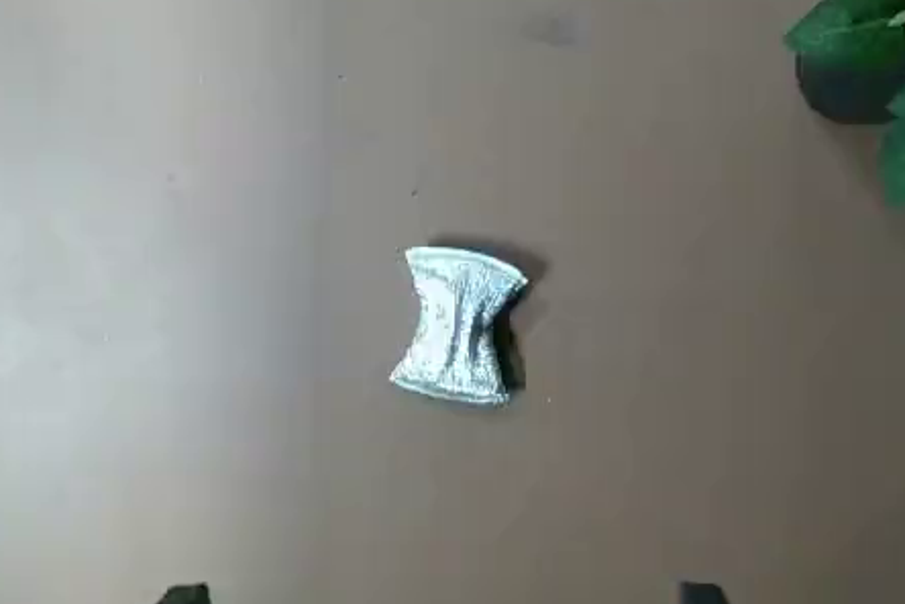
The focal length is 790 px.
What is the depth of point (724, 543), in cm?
66.0
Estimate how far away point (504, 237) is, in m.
0.62
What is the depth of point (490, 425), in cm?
64.7
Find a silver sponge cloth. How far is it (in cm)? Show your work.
Pixel: (453, 325)
Opposite edges: (454, 400), (471, 250)
Size in pixels = sqrt((471 - 454)**2 + (400 - 250)**2) = 151 px
Actual size ~ 12.3 cm
Depth = focal length * actual size / size in pixels = 790 * 12.3 / 151 = 64.4 cm
